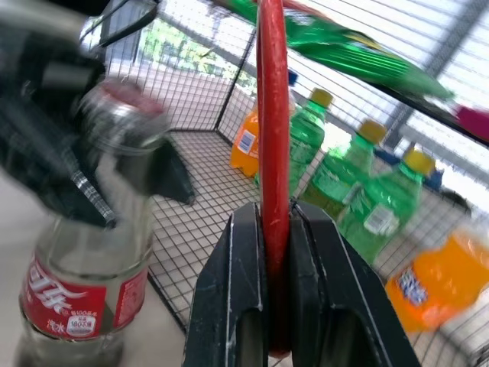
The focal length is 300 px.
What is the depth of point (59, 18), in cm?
13.8
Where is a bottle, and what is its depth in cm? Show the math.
Position in the image: (384, 204)
Opposite edges: (367, 182), (409, 219)
Span in the image = √((409 - 367)² + (219 - 182)²) = 56 px
True span ≈ 5.5 cm
Distance = focal length × true span / span in the image = 300 × 5.5 / 56 = 29.5 cm
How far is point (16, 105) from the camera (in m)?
0.123
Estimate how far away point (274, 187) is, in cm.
6.8
